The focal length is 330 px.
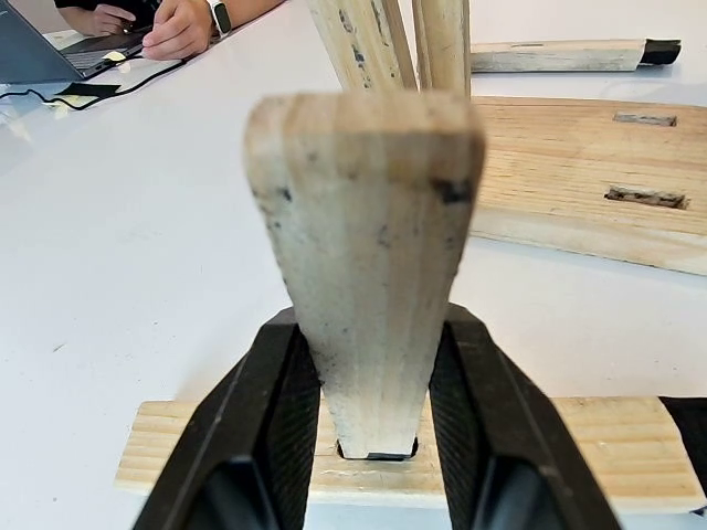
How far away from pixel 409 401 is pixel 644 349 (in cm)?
11.6

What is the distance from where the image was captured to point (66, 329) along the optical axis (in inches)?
7.13

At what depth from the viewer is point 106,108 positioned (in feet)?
1.25

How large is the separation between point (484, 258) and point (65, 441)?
20.8 centimetres

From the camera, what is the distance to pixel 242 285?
0.19 m

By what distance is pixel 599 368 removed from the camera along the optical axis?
0.13 m

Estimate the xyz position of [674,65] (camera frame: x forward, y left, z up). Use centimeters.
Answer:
(29.1, -27.7, 19.7)

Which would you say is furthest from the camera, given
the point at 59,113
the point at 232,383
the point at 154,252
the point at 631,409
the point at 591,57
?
the point at 59,113

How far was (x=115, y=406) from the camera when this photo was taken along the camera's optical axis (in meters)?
0.15

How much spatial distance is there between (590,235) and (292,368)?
0.17 metres

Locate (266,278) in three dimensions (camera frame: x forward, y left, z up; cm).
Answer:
(19.0, 5.5, 0.4)

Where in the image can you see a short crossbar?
[365, 253]

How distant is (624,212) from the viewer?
16.4 cm

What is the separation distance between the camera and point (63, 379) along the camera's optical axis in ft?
0.53

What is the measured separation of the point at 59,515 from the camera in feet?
0.40

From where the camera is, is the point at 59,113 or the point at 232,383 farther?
the point at 59,113

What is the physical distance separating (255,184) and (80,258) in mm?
241

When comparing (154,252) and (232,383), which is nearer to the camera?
(232,383)
